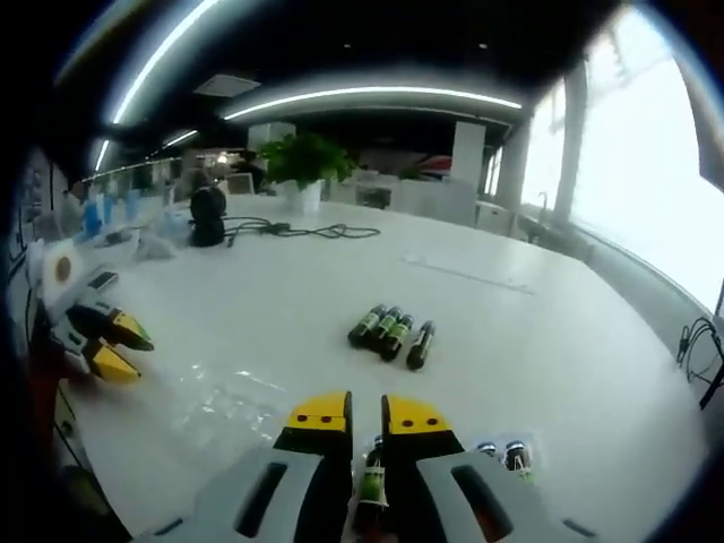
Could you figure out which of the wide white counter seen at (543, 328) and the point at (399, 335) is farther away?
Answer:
wide white counter seen at (543, 328)
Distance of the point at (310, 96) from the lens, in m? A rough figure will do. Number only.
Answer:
3.52
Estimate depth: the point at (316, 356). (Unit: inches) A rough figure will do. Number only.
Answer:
9
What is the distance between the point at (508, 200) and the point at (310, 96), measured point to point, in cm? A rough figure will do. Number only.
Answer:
422
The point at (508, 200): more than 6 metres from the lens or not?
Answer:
No.
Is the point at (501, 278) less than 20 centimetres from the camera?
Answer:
No.
